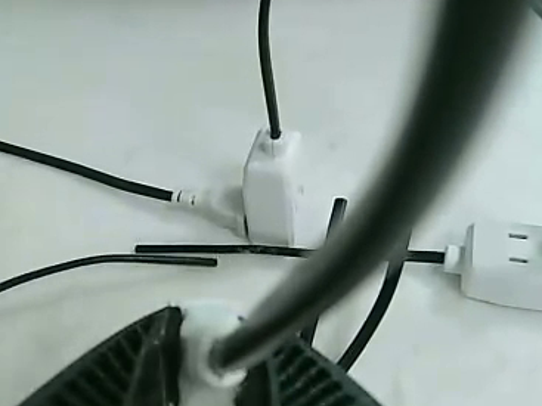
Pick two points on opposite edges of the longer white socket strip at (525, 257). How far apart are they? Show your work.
Physical span: about 3.2 cm
Opposite edges: (519, 307), (530, 226)
Span in pixels = sqrt((530 - 519)^2 + (307 - 226)^2) = 82 px
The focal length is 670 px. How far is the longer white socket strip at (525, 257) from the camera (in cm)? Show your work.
Distance = focal length * physical span / span in pixels = 670 * 3.2 / 82 = 26.1 cm
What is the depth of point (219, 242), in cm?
30.1
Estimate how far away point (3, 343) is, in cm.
28.3
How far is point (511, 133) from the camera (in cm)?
32.2
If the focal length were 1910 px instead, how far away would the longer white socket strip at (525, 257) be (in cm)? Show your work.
Distance = focal length * physical span / span in pixels = 1910 * 3.2 / 82 = 74.5 cm
